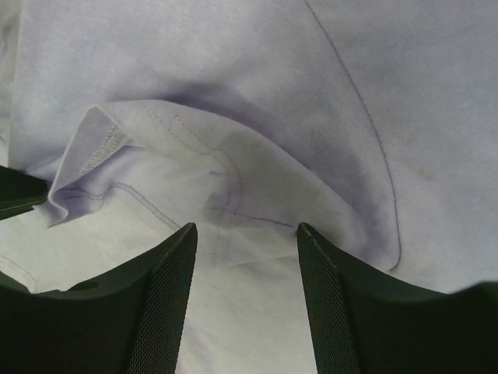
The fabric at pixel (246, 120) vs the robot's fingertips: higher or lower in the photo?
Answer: higher
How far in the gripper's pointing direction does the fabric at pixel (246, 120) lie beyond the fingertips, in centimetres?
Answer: around 4.3 centimetres
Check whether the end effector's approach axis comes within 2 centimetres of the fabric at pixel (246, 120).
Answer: no
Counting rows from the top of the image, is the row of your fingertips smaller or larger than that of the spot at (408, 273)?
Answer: smaller
